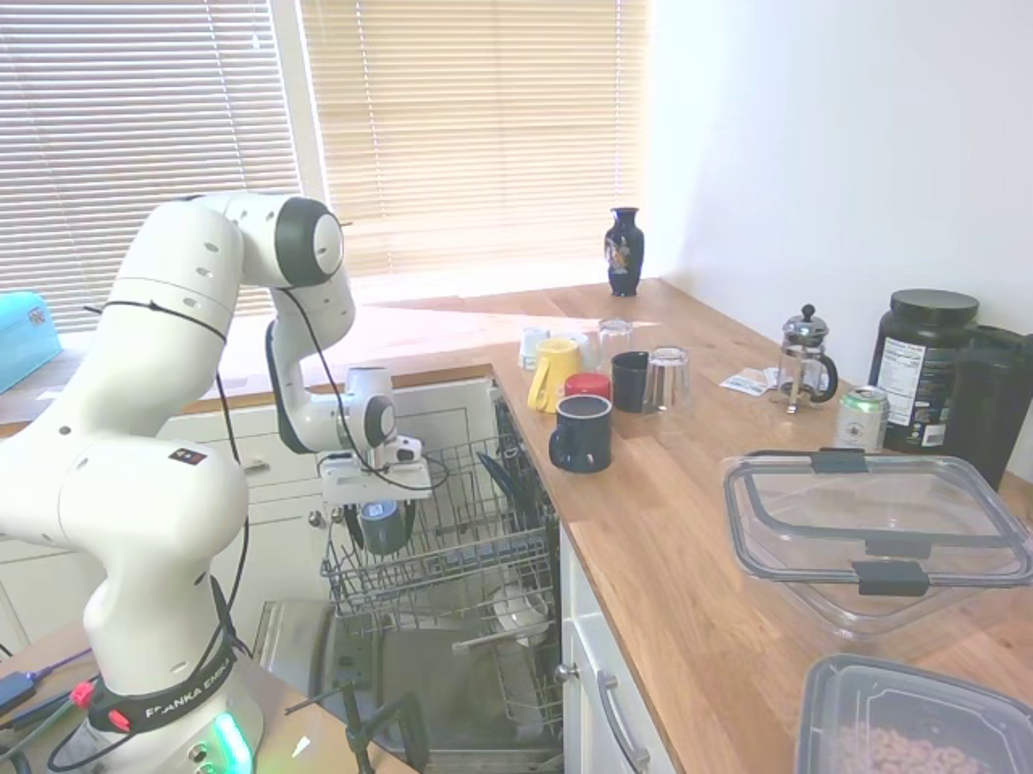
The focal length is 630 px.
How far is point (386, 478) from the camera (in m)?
1.167
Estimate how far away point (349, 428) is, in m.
1.019
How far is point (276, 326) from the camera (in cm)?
90.9
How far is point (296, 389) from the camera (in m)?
0.998
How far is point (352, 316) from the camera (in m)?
0.905
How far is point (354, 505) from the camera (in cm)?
117.7
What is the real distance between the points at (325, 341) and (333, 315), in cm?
4.6
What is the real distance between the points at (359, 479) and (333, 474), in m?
0.047
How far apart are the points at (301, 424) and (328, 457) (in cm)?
15.3
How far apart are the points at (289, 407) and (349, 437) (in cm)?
10.5
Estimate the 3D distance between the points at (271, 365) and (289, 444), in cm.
15.1
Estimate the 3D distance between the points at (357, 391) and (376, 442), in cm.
9.3
